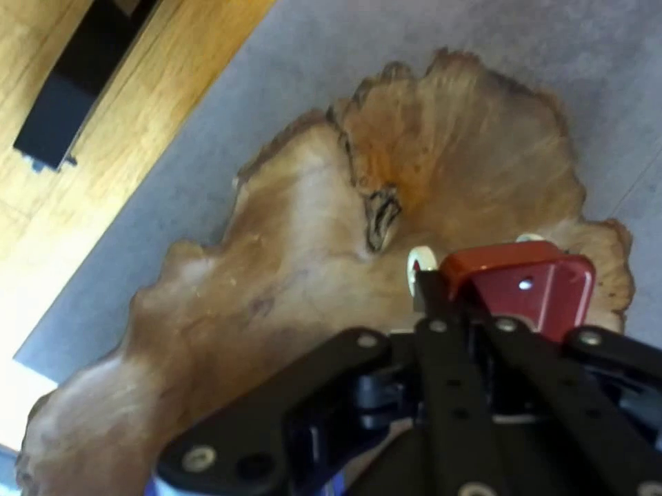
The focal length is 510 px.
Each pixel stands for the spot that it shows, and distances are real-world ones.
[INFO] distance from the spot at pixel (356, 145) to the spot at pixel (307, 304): 0.089 metres
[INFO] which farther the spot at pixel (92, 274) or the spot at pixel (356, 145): the spot at pixel (92, 274)
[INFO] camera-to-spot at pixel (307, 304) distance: 0.261 metres
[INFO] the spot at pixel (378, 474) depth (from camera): 0.084 metres
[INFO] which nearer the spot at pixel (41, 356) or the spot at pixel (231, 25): the spot at pixel (41, 356)
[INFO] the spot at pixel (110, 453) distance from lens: 0.249 metres
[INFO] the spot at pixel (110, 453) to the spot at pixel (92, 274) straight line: 0.088 metres
